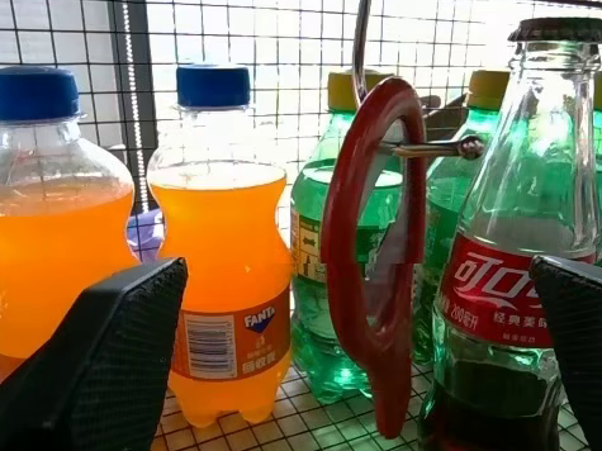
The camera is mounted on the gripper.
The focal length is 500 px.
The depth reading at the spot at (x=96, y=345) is 6.3 cm.
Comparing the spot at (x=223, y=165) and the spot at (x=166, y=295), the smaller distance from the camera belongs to the spot at (x=166, y=295).
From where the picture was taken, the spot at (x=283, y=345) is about 23.3 cm away.
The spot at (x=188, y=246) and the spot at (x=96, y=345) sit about 14.5 cm from each other.
